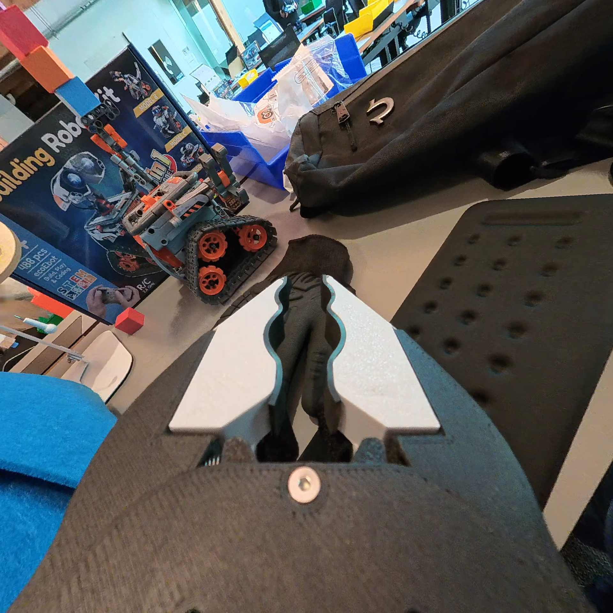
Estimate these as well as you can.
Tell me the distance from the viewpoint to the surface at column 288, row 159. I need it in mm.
Relative to the camera, the surface at column 288, row 159 sits at a depth of 315 mm.

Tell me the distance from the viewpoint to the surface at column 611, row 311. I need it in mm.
Relative to the camera, the surface at column 611, row 311 sits at a depth of 122 mm.

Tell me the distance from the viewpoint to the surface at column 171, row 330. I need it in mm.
Relative to the camera, the surface at column 171, row 330 sits at a depth of 343 mm.

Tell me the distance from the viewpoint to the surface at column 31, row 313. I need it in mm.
Relative to the camera, the surface at column 31, row 313 sits at a depth of 1765 mm.

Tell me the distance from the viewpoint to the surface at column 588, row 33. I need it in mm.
Relative to the camera, the surface at column 588, row 33 sits at a depth of 160 mm.

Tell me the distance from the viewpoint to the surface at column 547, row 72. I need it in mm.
Relative to the camera, the surface at column 547, row 72 sits at a depth of 169 mm.

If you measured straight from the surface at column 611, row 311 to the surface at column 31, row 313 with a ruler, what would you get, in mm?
The real-world distance between the surface at column 611, row 311 and the surface at column 31, row 313 is approximately 2615 mm.

